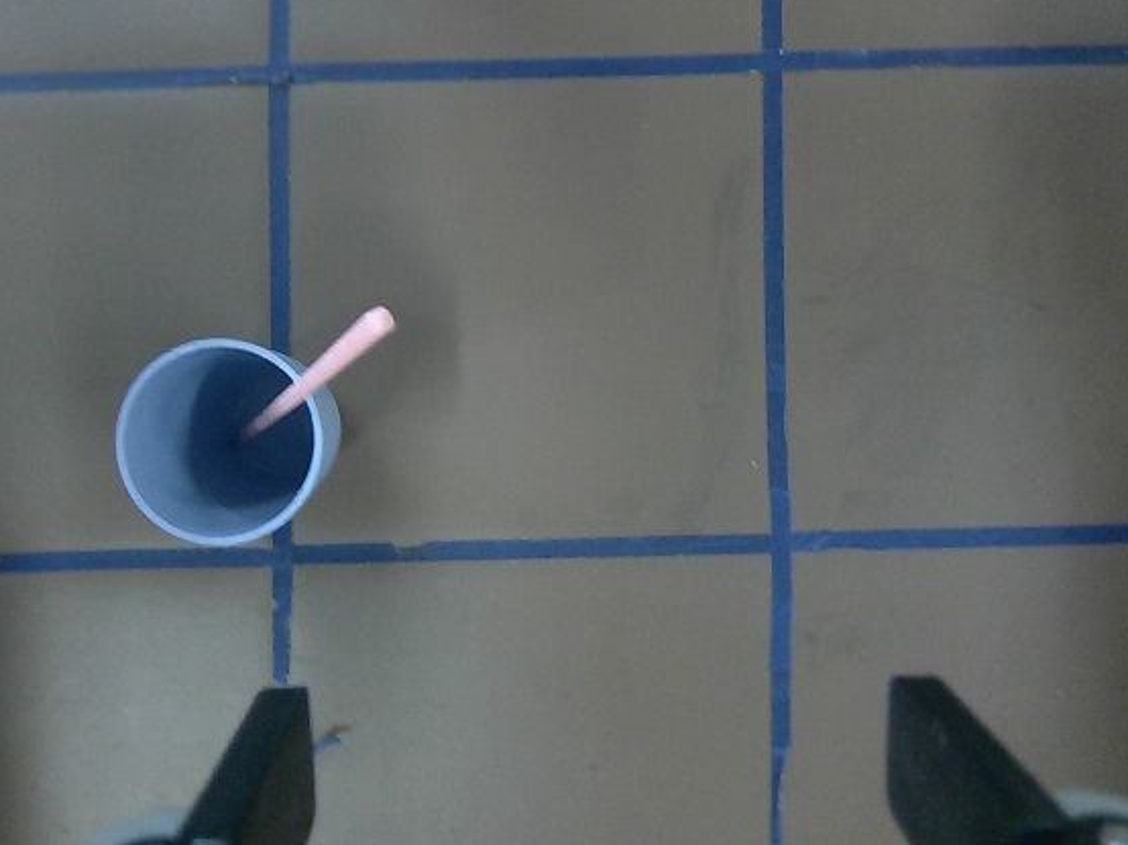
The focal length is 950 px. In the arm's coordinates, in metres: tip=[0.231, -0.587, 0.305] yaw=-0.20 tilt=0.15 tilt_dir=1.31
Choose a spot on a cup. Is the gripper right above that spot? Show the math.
Cup: pixel (231, 448)
Spot straight below the gripper: (546, 501)
Offset right in the image ≈ -0.154 m
Offset up in the image ≈ 0.030 m
Image right, in the arm's axes = (cos(yaw), sin(yaw)) = (cos(-0.20), sin(-0.20)) = (0.980, -0.199)
Image up, in the arm's axes = (-sin(yaw), cos(yaw)) = (0.199, 0.980)
Move = offset right × image right + offset up × image up = -0.154 × (0.980, -0.199) + 0.030 × (0.199, 0.980) = (-0.145, 0.060) m
Target = tip + move = (0.231, -0.587) + (-0.145, 0.060) = (0.086, -0.527) m
Distance to move = √((-0.145)² + 0.060²) = 0.157 m
Lined up (within 0.02 m)? 0.157 ≥ 0.02, so no
